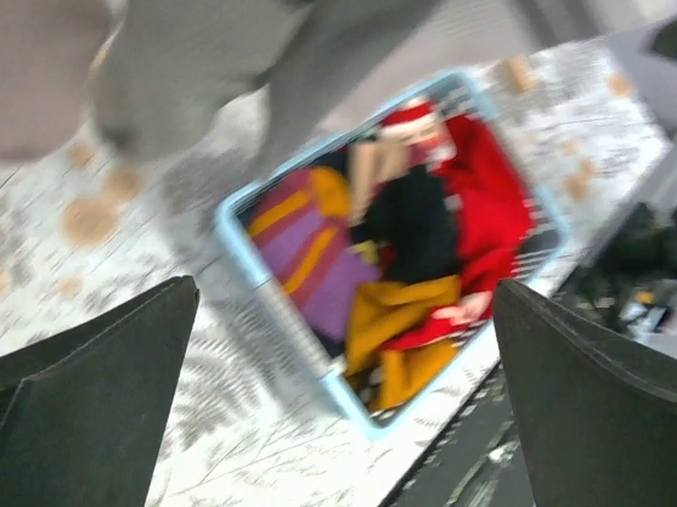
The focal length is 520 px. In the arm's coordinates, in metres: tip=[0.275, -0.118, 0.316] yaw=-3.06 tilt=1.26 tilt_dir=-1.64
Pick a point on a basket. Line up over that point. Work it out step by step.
Basket: at (450, 90)
Where the gripper would land: (181, 366)
Error right in the image ≈ 0.219 m
Error up in the image ≈ 0.268 m
Image right, in the arm's axes = (cos(yaw), sin(yaw)) = (cos(-3.06), sin(-3.06)) = (-0.997, -0.082)
Image up, in the arm's axes = (-sin(yaw), cos(yaw)) = (0.082, -0.997)
Move = error right · image right + error up · image up = 0.219 · (-0.997, -0.082) + 0.268 · (0.082, -0.997) = (-0.196, -0.285) m
New position = tip + move = (0.275, -0.118) + (-0.196, -0.285) = (0.079, -0.403) m
Distance to move = √((-0.196)² + (-0.285)²) = 0.346 m
Lined up before moving (within 0.02 m)? 0.346 ≥ 0.02, so no
